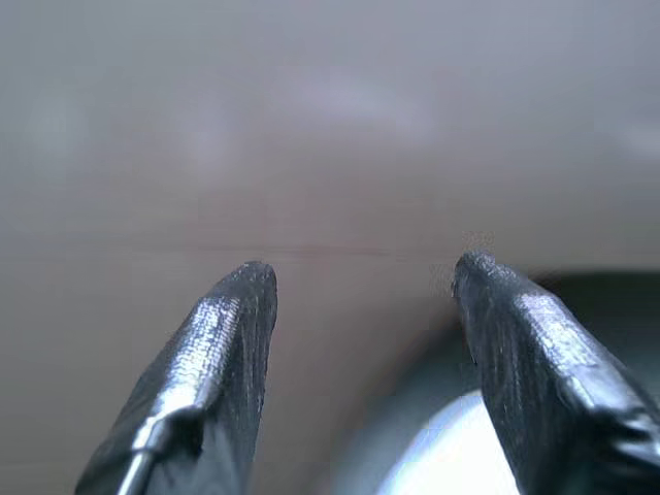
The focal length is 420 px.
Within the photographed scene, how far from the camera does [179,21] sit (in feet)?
0.706

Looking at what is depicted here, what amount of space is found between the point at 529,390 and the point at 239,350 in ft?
0.159

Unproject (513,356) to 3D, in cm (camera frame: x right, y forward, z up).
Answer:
(3.2, 7.3, -2.0)

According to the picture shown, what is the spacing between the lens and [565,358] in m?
0.062

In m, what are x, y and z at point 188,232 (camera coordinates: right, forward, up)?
(-0.094, 0.280, 0.007)

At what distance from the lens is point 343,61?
0.824 feet

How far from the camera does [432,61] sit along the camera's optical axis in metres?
0.268

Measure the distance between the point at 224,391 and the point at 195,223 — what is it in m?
0.229

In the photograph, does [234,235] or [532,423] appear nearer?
[532,423]

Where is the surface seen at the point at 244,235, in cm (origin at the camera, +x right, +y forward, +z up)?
(-5.9, 29.4, 0.5)

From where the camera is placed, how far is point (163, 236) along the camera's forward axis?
275 mm

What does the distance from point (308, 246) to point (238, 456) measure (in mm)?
246

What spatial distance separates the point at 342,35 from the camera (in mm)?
243

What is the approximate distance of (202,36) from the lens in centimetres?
22.2

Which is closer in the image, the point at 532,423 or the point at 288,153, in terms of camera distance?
the point at 532,423

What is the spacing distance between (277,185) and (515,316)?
227 millimetres

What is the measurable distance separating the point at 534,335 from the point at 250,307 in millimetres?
49

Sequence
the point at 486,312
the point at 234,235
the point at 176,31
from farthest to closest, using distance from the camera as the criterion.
1. the point at 234,235
2. the point at 176,31
3. the point at 486,312

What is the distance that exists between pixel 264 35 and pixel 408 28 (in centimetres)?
8.8

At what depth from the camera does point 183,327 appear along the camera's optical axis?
71 millimetres

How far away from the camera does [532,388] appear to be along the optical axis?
0.067 meters

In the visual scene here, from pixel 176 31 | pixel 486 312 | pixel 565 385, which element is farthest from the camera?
pixel 176 31
